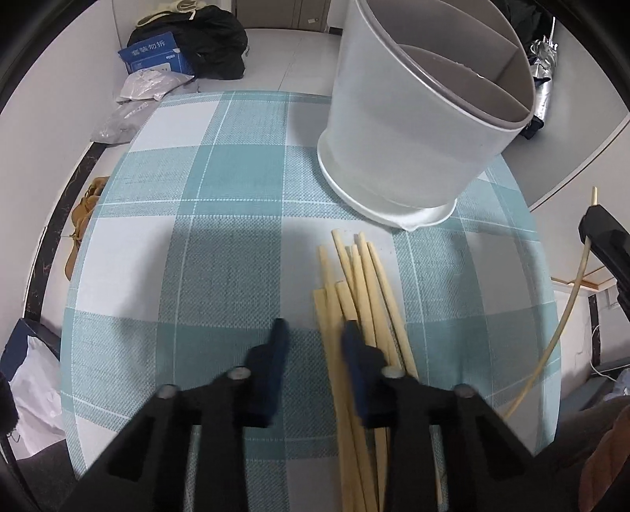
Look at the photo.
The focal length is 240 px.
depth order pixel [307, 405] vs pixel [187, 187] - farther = Pixel [187, 187]
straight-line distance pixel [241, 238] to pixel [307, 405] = 10 cm
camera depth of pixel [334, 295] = 14 cm
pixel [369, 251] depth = 15 cm
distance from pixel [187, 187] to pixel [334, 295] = 13 cm
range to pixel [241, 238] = 14 cm
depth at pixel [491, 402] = 12 cm
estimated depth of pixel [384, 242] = 16 cm
